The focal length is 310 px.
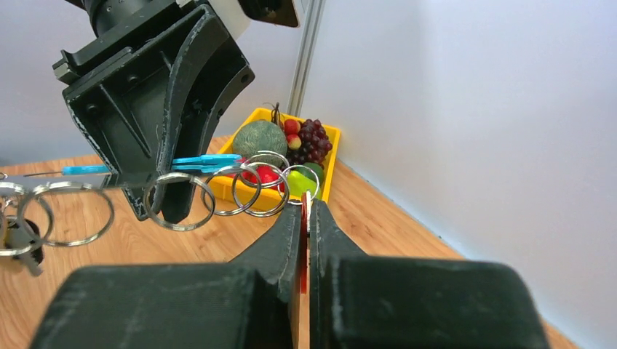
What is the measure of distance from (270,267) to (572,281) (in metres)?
0.672

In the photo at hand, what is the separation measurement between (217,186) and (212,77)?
0.416 meters

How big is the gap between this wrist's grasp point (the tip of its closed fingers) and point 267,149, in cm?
51.7

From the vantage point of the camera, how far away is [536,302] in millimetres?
573

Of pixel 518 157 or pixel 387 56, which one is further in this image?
pixel 387 56

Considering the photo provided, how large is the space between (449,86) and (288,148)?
14.58 inches

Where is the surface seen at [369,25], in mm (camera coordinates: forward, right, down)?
(749, 156, -354)

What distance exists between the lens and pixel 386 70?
2.417 ft

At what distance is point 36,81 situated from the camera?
58.0 centimetres

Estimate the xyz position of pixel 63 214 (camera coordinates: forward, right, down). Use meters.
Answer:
(0.517, -0.404, 0.069)

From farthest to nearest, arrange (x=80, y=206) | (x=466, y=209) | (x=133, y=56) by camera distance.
1. (x=466, y=209)
2. (x=80, y=206)
3. (x=133, y=56)

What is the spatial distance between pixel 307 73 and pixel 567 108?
64.4 centimetres

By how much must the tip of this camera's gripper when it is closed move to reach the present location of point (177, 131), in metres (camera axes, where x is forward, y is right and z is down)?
(0.034, -0.069, -0.042)

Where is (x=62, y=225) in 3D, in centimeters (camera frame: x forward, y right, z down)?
(49.8, -39.2, 8.6)

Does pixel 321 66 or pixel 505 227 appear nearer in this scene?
pixel 505 227

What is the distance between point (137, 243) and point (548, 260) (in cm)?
70.9

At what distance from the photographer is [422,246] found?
64.4 centimetres

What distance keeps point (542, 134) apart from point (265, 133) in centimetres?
50.6

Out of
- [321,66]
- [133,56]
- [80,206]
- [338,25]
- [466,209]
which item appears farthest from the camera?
[321,66]

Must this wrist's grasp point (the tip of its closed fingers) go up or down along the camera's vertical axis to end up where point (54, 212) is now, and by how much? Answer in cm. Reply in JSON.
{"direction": "down", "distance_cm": 4.9}

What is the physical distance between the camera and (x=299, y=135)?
76.0 cm

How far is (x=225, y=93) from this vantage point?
22.0 centimetres

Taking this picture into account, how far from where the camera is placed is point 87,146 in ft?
2.285

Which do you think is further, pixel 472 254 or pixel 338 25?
pixel 338 25

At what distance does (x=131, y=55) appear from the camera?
0.172 meters

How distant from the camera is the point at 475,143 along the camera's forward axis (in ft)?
2.010

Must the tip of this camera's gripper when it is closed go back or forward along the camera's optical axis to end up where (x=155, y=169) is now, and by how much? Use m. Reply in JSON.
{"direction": "forward", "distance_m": 0.027}
